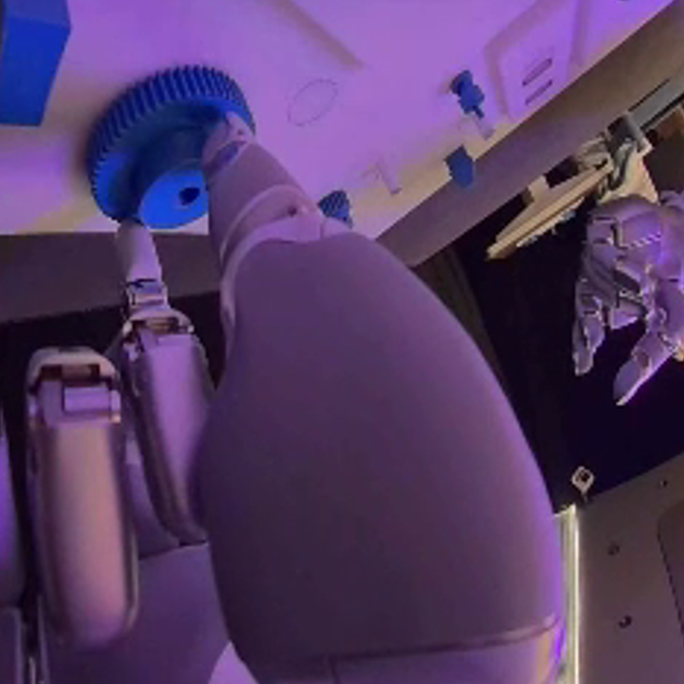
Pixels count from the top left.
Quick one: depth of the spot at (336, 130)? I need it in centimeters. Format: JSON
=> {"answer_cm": 18.4}
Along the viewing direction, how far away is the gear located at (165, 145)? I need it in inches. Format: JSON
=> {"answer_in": 4.2}
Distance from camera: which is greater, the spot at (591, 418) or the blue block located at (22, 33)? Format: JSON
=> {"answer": "spot at (591, 418)"}
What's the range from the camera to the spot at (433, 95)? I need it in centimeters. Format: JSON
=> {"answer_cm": 20.3}
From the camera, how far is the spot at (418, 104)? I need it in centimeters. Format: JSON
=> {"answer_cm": 20.2}
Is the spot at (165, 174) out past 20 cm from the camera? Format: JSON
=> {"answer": false}
